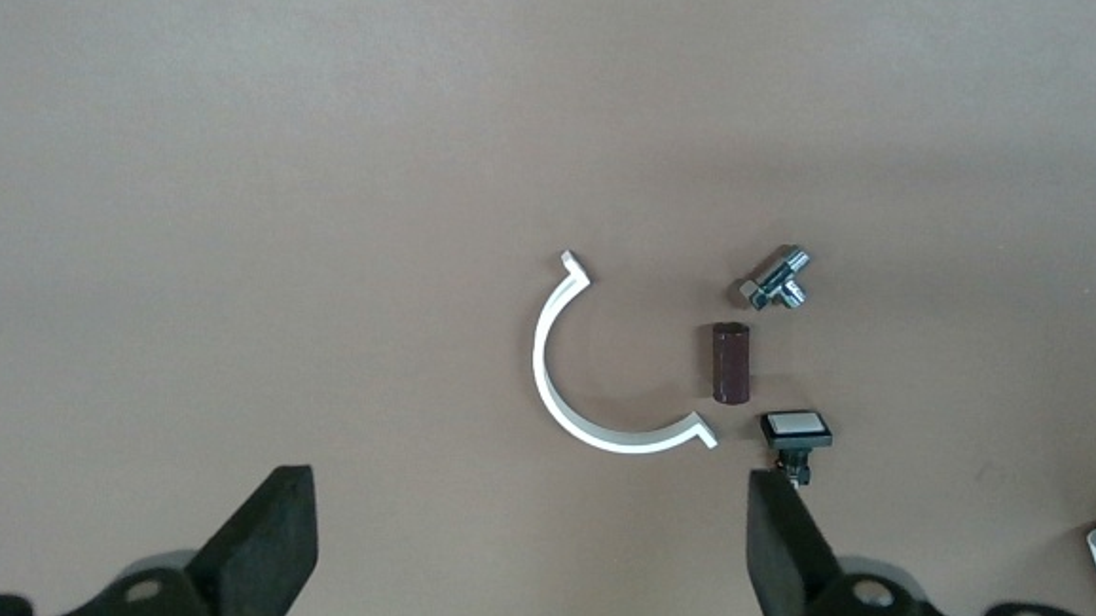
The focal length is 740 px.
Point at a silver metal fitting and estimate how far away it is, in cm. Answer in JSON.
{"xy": [774, 283], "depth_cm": 58.3}
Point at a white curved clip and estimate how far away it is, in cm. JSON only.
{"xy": [619, 442], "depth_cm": 60.9}
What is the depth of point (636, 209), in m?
0.586
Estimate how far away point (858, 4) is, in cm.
55.9
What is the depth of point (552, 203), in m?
0.583
